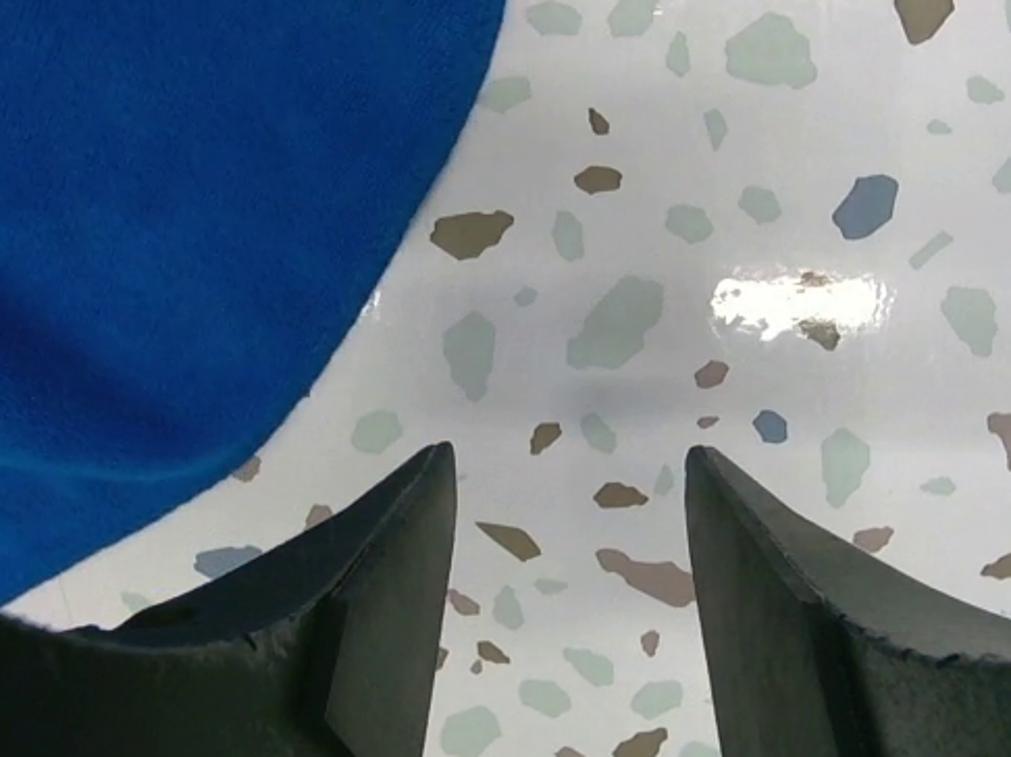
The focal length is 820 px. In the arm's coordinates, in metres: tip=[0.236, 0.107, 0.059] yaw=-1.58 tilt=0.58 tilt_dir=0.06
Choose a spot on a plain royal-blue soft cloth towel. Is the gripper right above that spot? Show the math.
Plain royal-blue soft cloth towel: at (188, 75)
Going straight down, the gripper lands at: (580, 378)
Offset right in the picture ≈ -0.086 m
Offset up in the picture ≈ 0.070 m
Picture right, in the arm's axes = (cos(yaw), sin(yaw)) = (cos(-1.58), sin(-1.58)) = (-0.009, -1.000)
Picture up, in the arm's axes = (-sin(yaw), cos(yaw)) = (1.000, -0.009)
Move = offset right * picture right + offset up * picture up = -0.086 * (-0.009, -1.000) + 0.070 * (1.000, -0.009) = (0.071, 0.085) m
New position = tip + move = (0.236, 0.107) + (0.071, 0.085) = (0.307, 0.192) m
Distance to move = sqrt(0.071^2 + 0.085^2) = 0.111 m
Lined up (within 0.02 m)? 0.111 >= 0.02, so no
